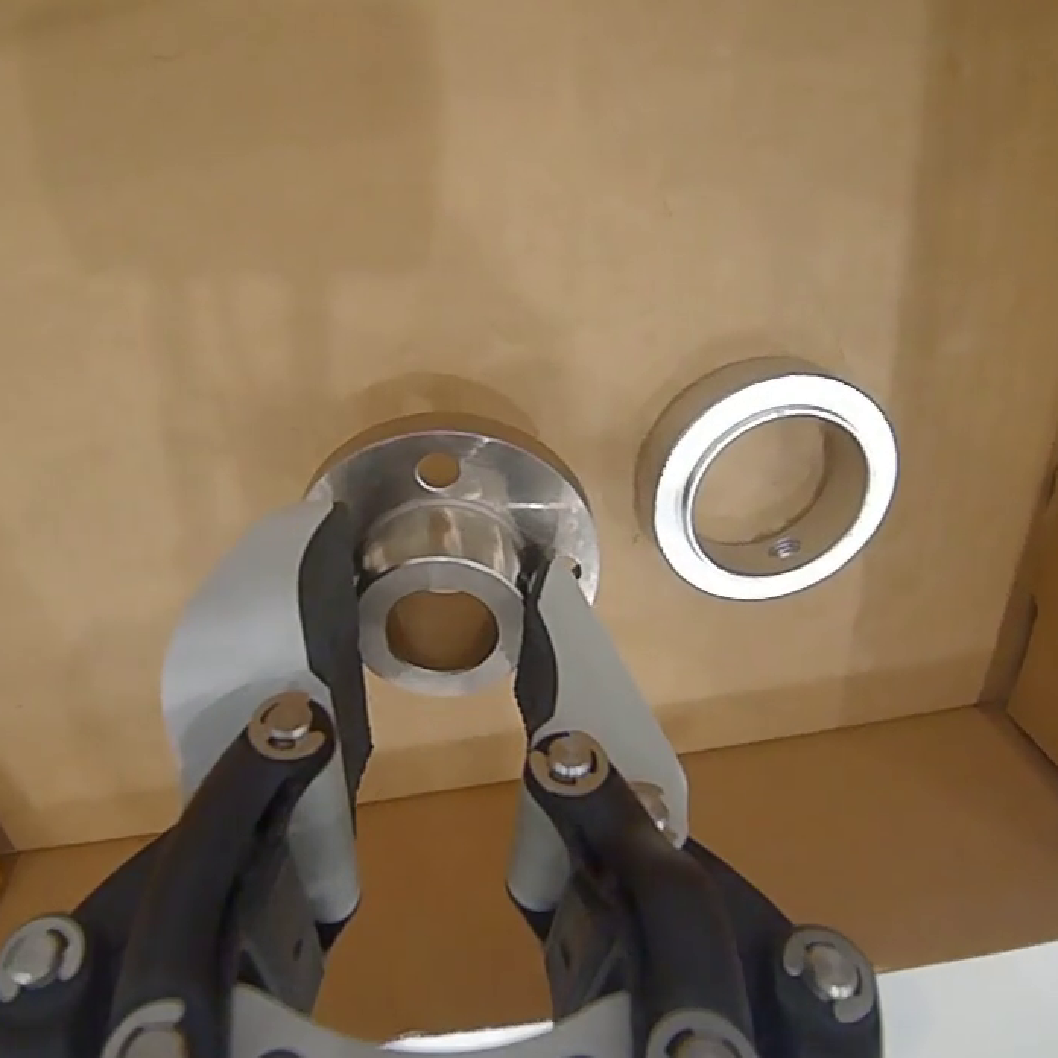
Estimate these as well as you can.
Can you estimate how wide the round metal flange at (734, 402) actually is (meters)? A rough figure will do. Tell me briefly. The round metal flange at (734, 402) is roughly 0.05m across.
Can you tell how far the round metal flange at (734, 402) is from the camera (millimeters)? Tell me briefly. The estimated depth of the round metal flange at (734, 402) from the camera is 137mm.
